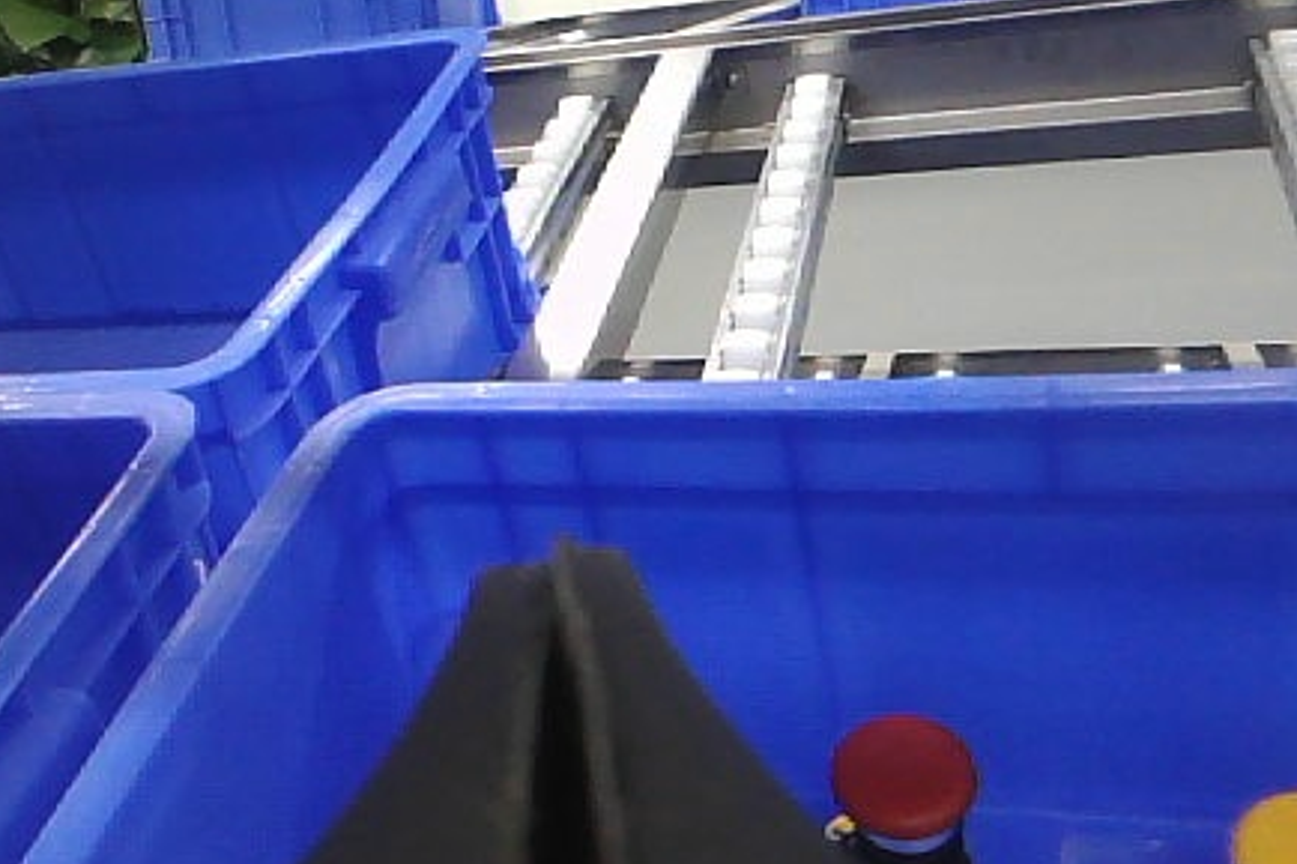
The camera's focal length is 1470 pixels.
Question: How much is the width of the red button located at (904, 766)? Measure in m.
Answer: 0.037

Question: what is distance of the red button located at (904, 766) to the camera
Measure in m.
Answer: 0.401

